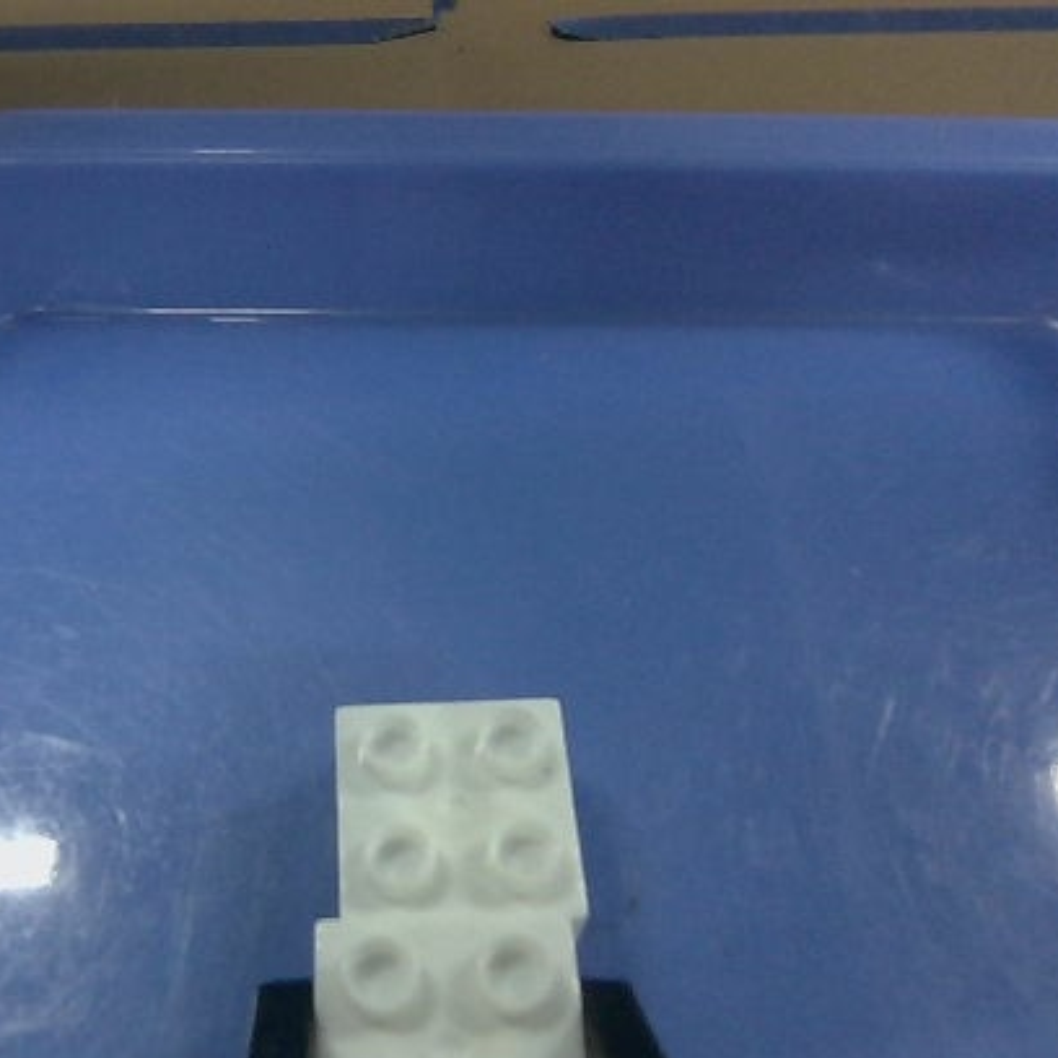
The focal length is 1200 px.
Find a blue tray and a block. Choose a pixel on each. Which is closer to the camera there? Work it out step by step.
Blue tray: at (146, 442), depth ≈ 22.4 cm
Block: at (457, 802), depth ≈ 16.2 cm
Depths: 16.2 < 22.4
Closer to the camera: block
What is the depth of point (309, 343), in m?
0.24
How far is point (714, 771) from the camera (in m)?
0.19
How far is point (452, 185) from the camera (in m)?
0.22
